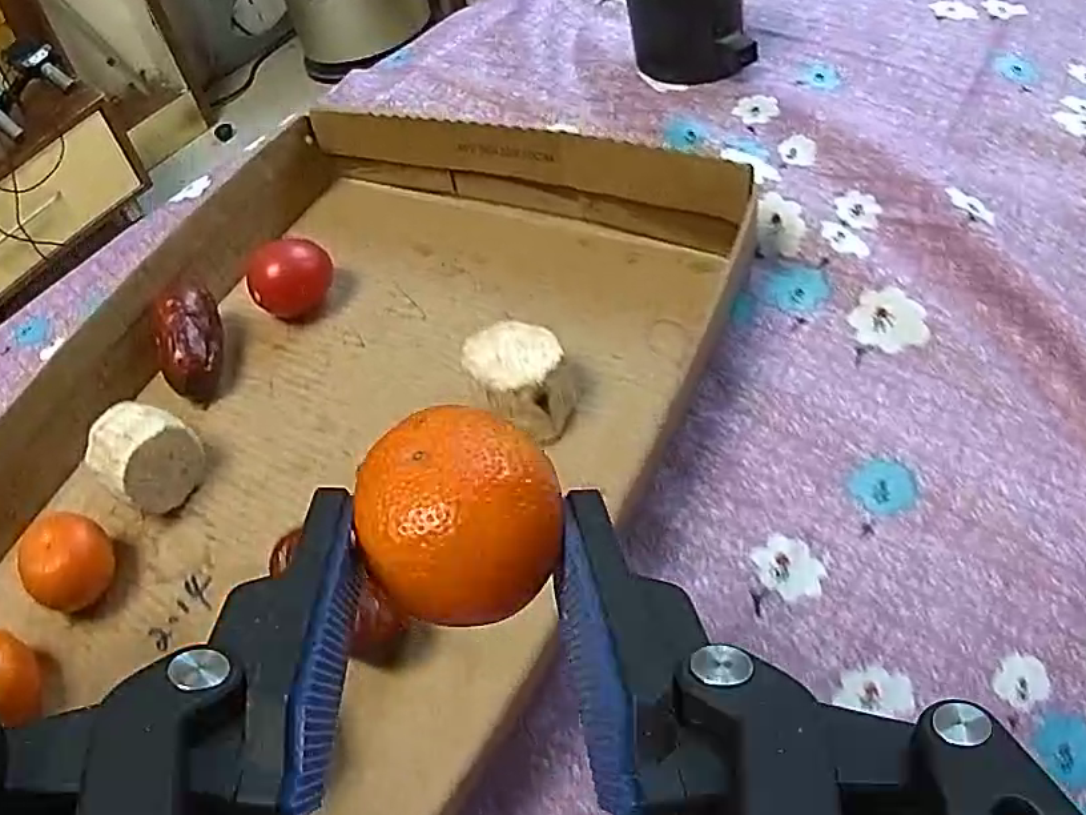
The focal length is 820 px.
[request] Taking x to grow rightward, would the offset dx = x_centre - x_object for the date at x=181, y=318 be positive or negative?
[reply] positive
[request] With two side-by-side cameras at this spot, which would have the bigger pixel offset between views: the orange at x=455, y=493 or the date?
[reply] the orange
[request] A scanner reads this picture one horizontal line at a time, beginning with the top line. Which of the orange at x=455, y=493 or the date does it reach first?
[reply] the date
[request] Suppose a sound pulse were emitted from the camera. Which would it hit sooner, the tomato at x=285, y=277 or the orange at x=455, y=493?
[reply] the orange
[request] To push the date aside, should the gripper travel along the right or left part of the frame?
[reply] left
